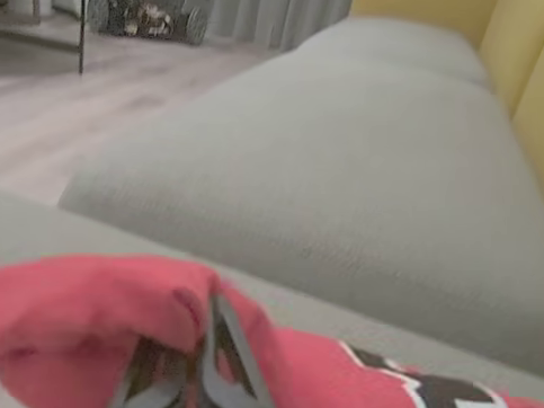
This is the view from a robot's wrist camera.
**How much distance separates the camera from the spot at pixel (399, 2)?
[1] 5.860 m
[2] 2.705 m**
2

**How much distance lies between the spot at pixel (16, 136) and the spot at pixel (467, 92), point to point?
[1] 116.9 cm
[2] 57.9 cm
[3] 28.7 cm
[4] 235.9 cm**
1

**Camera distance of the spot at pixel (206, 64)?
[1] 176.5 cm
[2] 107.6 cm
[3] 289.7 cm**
3

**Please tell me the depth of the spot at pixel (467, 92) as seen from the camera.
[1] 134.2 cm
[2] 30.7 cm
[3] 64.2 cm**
1

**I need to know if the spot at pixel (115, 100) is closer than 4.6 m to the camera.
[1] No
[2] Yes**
2

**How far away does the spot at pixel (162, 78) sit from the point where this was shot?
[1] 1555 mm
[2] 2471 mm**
2

